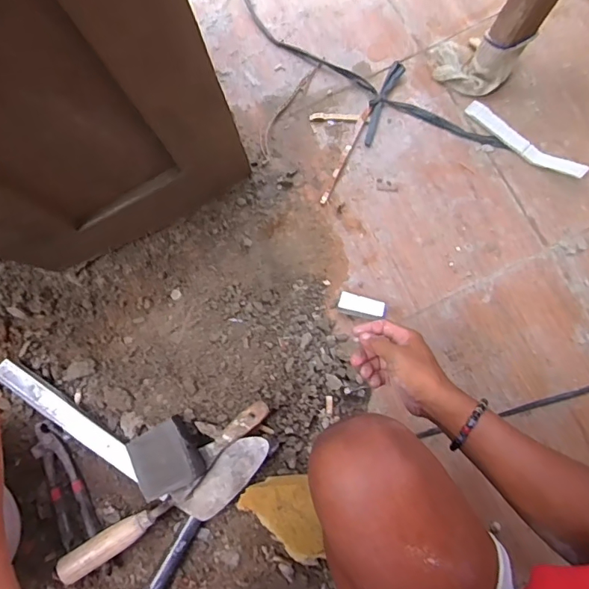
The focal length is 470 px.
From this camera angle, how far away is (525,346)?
713mm

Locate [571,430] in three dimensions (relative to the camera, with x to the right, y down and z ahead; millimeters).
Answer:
(391, 192, 689)

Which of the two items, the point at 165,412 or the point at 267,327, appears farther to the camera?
the point at 267,327

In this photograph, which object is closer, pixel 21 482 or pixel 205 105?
pixel 205 105

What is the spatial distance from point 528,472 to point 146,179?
579mm

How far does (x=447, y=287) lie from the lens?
73.9 centimetres

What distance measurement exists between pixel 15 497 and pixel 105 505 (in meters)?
0.133

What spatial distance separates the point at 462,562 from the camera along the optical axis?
1.270ft

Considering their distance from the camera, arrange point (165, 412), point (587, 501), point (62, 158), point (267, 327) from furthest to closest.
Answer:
point (267, 327), point (165, 412), point (62, 158), point (587, 501)

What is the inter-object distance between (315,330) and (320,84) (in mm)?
422

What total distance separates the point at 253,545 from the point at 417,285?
1.467 ft

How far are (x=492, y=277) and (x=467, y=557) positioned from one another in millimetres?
451

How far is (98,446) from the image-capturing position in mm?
633

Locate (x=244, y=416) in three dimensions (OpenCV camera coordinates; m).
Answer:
(-0.067, 0.163, 0.634)

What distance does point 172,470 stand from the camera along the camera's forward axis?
0.599m

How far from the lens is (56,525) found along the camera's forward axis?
2.078 ft

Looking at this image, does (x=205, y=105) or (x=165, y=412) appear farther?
(x=165, y=412)

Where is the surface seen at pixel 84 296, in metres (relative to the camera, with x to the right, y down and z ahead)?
(-0.334, 0.003, 0.739)

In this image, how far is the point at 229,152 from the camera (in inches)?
26.21

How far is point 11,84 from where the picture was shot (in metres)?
0.401

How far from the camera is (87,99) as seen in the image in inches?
17.80

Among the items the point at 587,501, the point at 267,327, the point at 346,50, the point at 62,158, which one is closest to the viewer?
the point at 587,501

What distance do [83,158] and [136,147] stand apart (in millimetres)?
63
